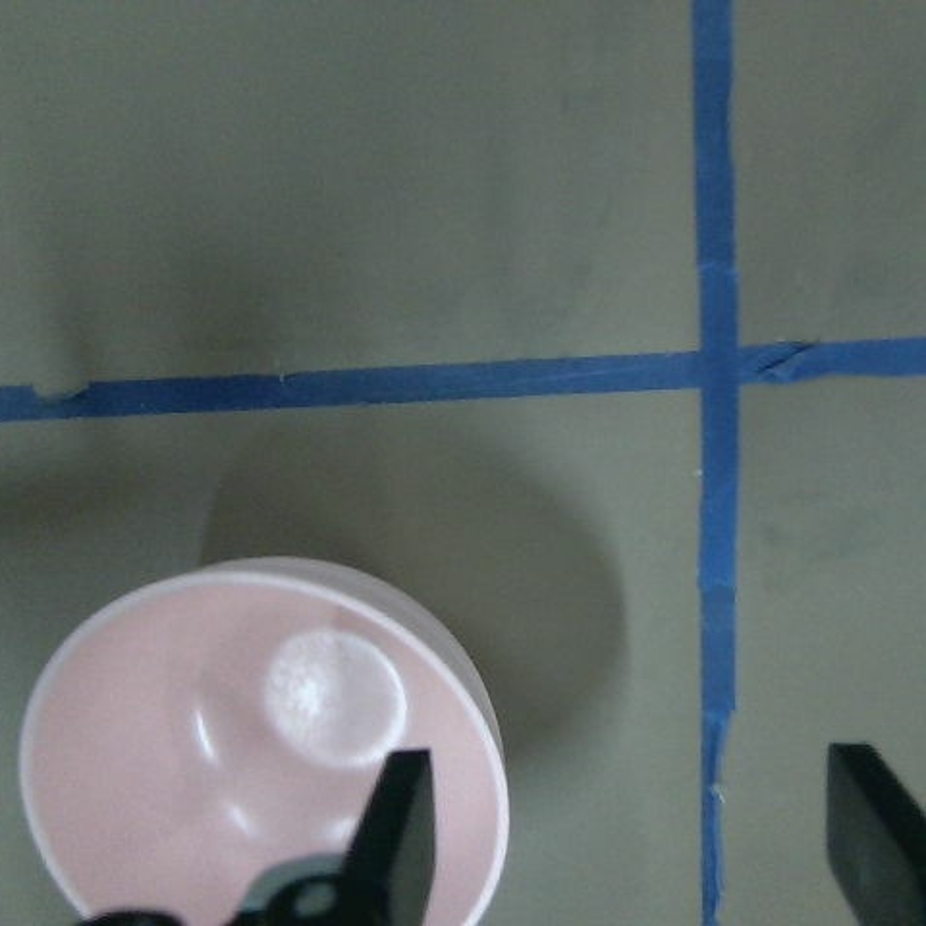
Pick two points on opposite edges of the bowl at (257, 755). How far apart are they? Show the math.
Real span ≈ 11.6 cm
Opposite edges: (20, 741), (500, 741)
Apparent span = 500 - 20 = 480 px
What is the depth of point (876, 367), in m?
0.231
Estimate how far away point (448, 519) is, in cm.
24.8
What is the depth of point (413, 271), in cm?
23.3
